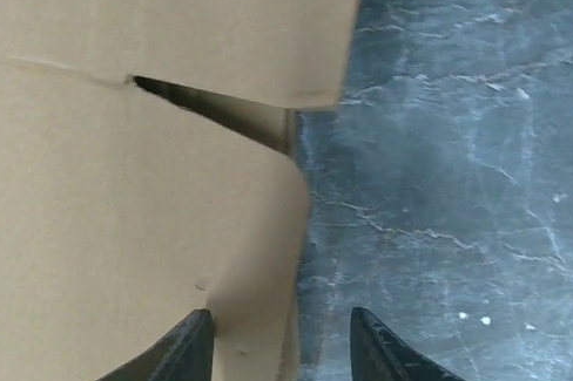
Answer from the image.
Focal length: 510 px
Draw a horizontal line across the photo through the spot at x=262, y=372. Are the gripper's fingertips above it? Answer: yes
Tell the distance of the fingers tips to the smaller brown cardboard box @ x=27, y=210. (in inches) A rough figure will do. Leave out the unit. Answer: 3
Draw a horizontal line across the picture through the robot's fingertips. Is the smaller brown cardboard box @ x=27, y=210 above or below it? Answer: above
